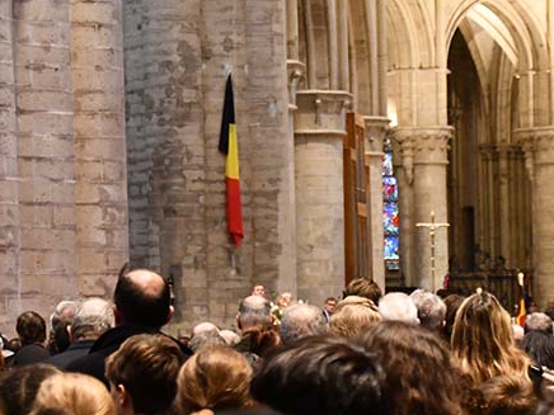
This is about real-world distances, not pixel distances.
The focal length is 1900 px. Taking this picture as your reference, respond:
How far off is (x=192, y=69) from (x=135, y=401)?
17877 mm

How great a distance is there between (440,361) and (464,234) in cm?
4347

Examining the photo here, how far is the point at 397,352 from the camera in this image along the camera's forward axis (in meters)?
4.98

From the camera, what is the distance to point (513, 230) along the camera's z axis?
47.7 meters

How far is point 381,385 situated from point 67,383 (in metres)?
1.26

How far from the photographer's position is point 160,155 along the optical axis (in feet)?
77.7

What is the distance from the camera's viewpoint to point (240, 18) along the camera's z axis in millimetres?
25790

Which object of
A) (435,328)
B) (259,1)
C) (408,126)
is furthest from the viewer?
(408,126)

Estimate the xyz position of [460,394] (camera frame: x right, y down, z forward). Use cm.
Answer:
(54, 55, 553)

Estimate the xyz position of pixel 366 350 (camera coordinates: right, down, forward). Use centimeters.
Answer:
(21, 34, 455)

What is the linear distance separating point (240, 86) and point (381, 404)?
21.5 metres

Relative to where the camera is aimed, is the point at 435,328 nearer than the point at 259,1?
Yes

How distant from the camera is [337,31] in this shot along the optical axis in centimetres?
3368

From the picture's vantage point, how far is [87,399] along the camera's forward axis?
5.20 metres

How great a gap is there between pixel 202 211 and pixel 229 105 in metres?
1.44

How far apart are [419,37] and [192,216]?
19.6 meters

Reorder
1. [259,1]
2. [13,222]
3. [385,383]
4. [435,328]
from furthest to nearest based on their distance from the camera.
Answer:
[259,1] > [13,222] > [435,328] > [385,383]

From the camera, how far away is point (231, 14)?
2464 cm

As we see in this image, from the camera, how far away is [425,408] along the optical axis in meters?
4.94

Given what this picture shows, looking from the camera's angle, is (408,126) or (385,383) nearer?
(385,383)

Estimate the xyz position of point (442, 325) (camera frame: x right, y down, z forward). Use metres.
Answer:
(0.98, 0.70, 11.26)

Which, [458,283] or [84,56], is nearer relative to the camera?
[84,56]

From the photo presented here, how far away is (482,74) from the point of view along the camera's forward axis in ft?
157
